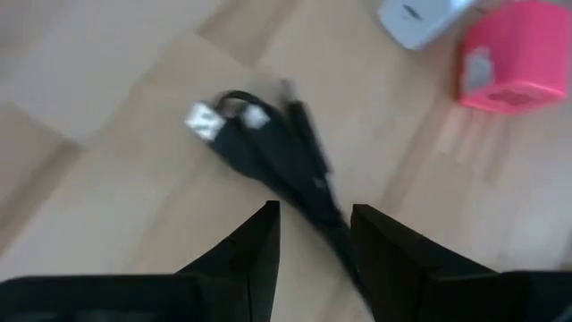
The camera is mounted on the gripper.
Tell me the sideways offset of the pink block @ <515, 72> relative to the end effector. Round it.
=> Roughly 3 inches right for the pink block @ <515, 72>.
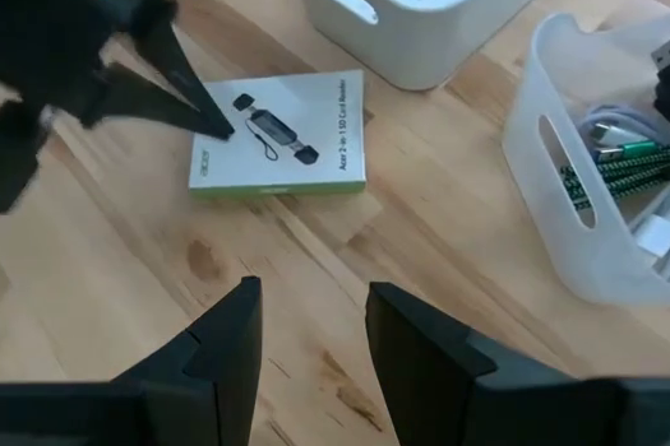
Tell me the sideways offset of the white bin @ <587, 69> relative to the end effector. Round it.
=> Roughly 7 inches right for the white bin @ <587, 69>.
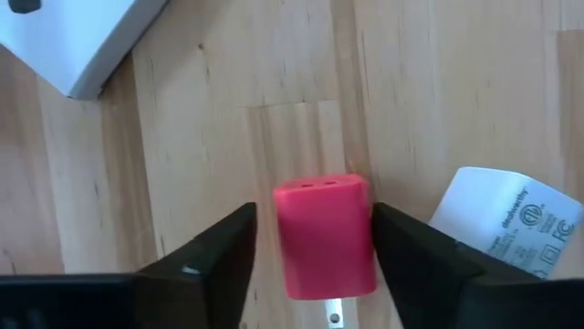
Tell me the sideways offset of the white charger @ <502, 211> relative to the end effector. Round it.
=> Roughly 2 inches right for the white charger @ <502, 211>.
